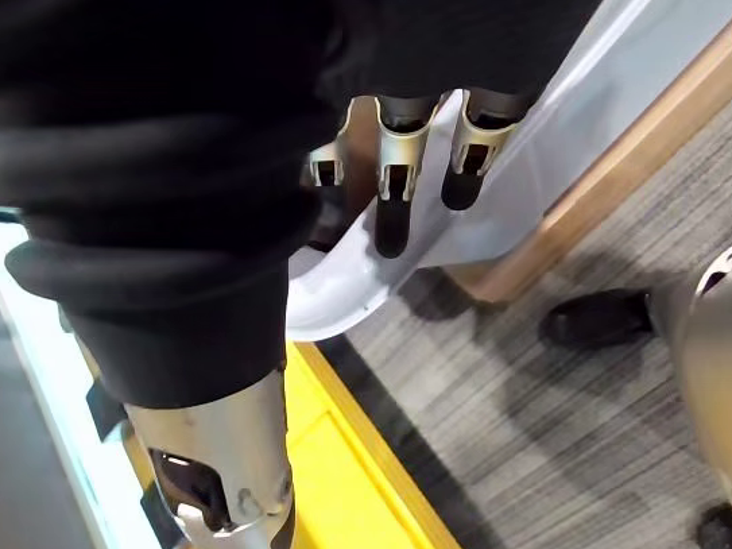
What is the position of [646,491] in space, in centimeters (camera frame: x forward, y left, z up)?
(52.5, -35.3, -27.5)

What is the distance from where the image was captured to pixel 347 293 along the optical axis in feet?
0.612

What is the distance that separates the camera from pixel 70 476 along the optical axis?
915mm

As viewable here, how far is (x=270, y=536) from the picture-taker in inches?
3.03

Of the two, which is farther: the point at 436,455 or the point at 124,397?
the point at 436,455

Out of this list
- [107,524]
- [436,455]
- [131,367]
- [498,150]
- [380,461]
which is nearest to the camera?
[131,367]

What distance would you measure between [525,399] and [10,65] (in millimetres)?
650

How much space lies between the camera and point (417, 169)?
147mm

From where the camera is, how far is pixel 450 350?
25.72 inches

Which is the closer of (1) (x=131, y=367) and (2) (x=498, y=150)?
(1) (x=131, y=367)

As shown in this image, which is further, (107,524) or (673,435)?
(107,524)

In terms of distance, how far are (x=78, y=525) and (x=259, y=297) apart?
1171 millimetres

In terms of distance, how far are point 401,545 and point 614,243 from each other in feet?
1.500

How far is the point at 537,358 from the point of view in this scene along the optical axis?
59.4 centimetres

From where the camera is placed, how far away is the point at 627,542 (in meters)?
0.528

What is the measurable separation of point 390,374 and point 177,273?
0.678m

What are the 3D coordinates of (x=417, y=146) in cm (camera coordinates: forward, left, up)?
(13.6, -1.6, 4.0)

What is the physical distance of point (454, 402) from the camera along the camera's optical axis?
0.645 metres

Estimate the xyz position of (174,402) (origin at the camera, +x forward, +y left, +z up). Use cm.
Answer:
(6.0, 3.0, -2.0)

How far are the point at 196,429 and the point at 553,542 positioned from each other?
678 millimetres

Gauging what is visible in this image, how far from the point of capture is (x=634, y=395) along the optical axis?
53.9 centimetres

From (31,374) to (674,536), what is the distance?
140.8 cm

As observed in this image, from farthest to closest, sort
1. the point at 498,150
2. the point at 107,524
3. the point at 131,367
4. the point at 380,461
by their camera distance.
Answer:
the point at 107,524 → the point at 380,461 → the point at 498,150 → the point at 131,367
